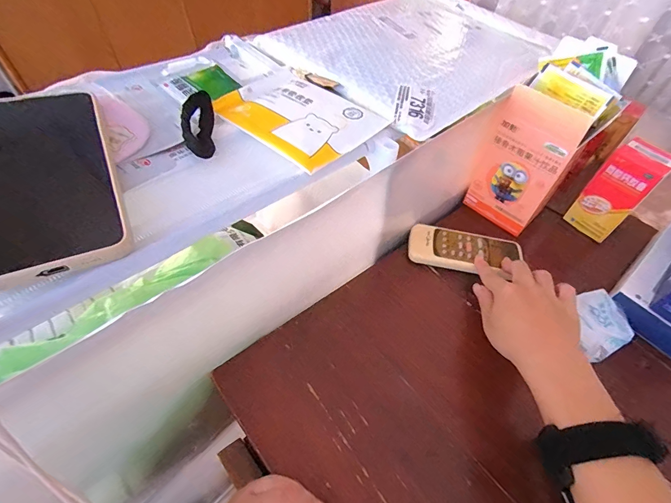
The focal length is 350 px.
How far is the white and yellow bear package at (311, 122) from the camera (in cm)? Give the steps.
Edges: (213, 102), (387, 124)
Actual span ≈ 15.6 cm
Span in pixels = sqrt((387 - 213)^2 + (124 - 102)^2) = 175 px
Distance = focal length * actual span / span in pixels = 350 * 15.6 / 175 = 31.2 cm
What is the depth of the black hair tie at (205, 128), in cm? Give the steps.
Edges: (201, 90), (202, 159)
Actual span ≈ 5.6 cm
Span in pixels = sqrt((202 - 201)^2 + (159 - 90)^2) = 69 px
Distance = focal length * actual span / span in pixels = 350 * 5.6 / 69 = 28.4 cm
